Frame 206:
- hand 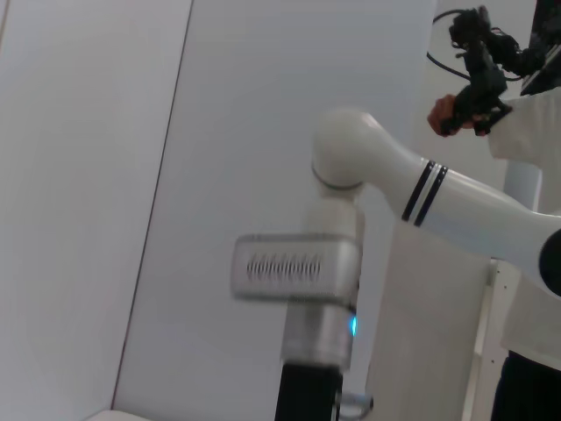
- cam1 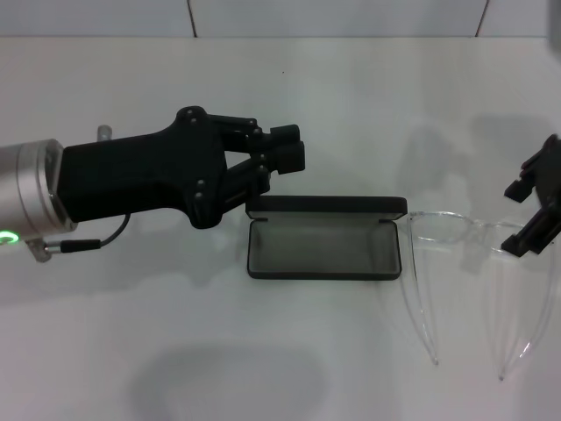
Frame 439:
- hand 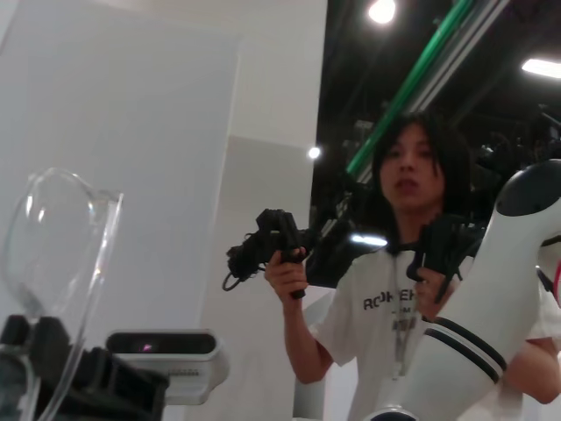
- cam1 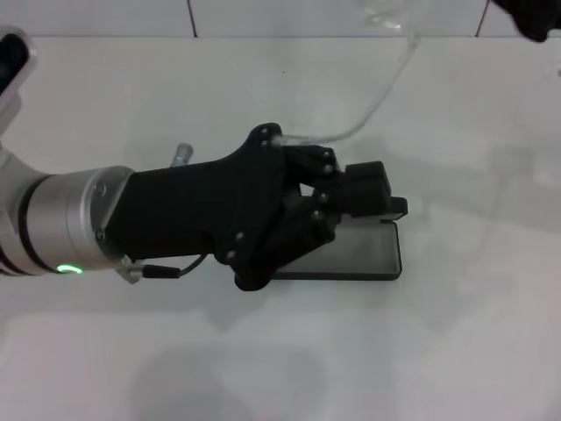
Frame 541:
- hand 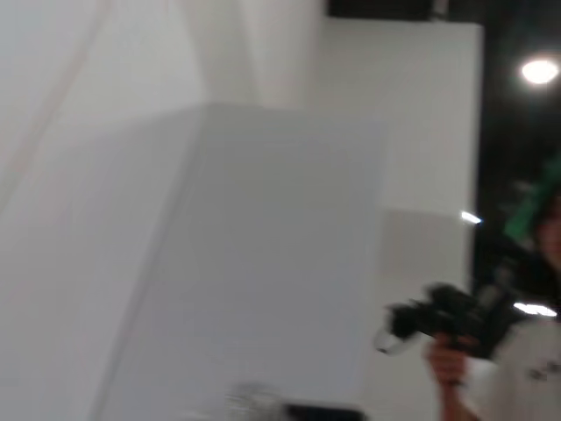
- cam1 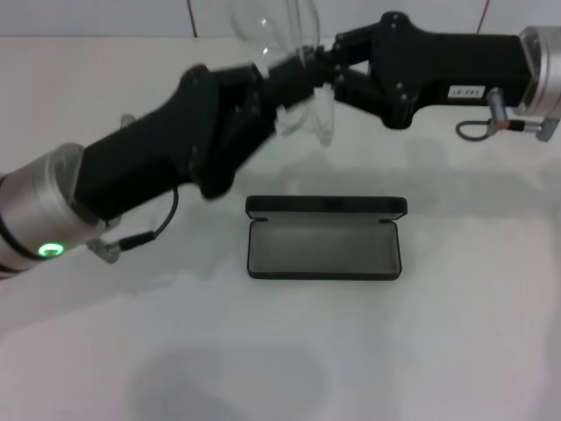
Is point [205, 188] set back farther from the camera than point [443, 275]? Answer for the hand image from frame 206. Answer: No.
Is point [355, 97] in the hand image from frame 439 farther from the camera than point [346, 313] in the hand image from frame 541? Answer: Yes.
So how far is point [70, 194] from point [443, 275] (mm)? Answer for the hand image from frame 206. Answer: About 1384 mm.
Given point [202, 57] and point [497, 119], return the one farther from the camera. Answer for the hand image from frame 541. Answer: Point [497, 119].
